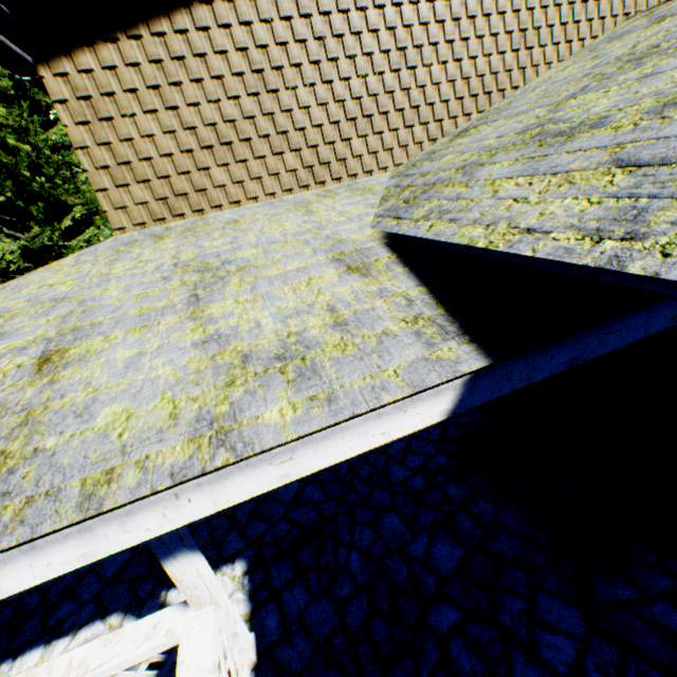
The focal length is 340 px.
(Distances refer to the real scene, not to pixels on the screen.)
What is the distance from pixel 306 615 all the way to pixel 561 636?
2.47m

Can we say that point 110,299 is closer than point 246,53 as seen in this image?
Yes

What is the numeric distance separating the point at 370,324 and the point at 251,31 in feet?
18.0

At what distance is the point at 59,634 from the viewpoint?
401 cm

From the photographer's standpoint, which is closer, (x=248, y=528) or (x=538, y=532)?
(x=538, y=532)

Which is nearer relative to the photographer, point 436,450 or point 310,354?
point 310,354

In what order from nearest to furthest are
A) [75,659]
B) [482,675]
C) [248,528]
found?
[75,659] < [482,675] < [248,528]

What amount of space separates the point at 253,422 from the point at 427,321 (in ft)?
4.49

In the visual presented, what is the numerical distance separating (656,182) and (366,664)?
14.6 feet

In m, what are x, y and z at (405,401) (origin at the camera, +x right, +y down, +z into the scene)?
(0.40, 0.38, 2.02)

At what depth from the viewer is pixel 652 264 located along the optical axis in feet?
4.80

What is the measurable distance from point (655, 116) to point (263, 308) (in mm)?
3428

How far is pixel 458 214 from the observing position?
3047mm

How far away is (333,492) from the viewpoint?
502cm

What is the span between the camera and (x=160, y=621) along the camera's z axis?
2.87 metres

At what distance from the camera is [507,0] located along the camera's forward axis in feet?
19.9

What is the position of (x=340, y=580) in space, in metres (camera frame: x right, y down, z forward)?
(0.02, 2.79, 3.91)

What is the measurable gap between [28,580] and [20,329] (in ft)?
8.24

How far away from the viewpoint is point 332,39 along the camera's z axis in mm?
5488

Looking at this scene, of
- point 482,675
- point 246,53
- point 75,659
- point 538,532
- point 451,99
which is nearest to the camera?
point 75,659

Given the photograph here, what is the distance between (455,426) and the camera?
570 centimetres

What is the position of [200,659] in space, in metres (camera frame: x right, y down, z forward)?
(-1.05, 2.44, 2.57)

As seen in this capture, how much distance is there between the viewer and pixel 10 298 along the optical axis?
3.93 m
